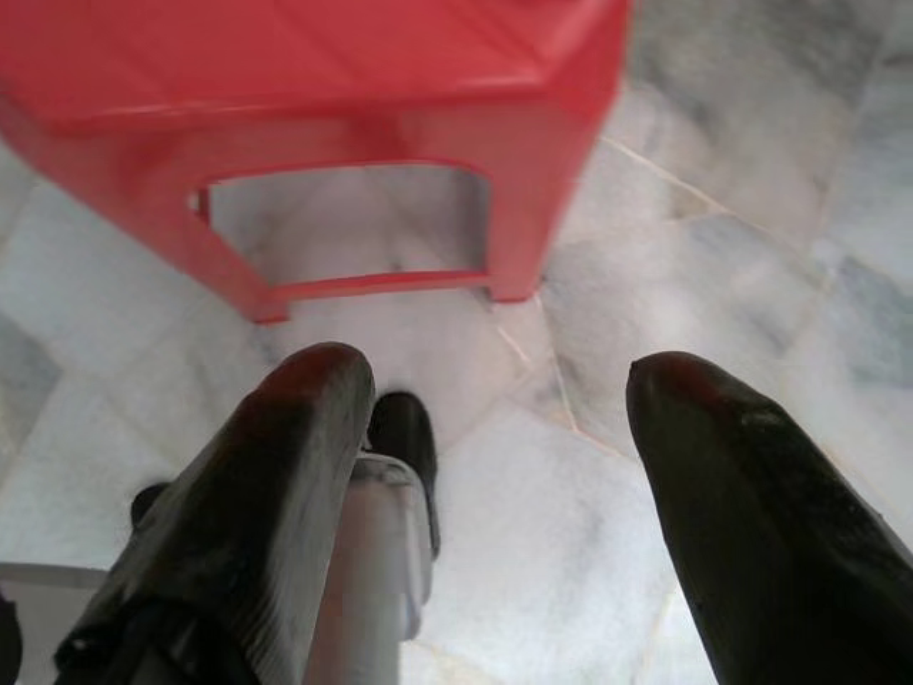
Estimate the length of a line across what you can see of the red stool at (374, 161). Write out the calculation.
Real span: about 25.3 cm
Endpoints: (29, 161), (584, 161)
Span in the image = 584 - 29 = 555 px
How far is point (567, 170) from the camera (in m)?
0.30
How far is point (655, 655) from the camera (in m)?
0.64
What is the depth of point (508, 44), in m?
0.21
